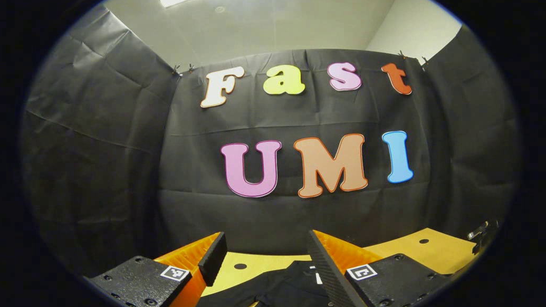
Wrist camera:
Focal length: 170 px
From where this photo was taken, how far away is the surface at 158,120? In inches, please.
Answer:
33.4 inches
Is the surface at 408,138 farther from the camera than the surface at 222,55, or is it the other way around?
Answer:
The surface at 222,55
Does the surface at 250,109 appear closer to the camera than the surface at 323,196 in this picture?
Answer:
No
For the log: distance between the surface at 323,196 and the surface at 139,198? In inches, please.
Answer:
35.4 inches
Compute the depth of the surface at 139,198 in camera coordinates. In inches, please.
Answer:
24.3 inches
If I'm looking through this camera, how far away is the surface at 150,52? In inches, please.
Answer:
25.4 inches
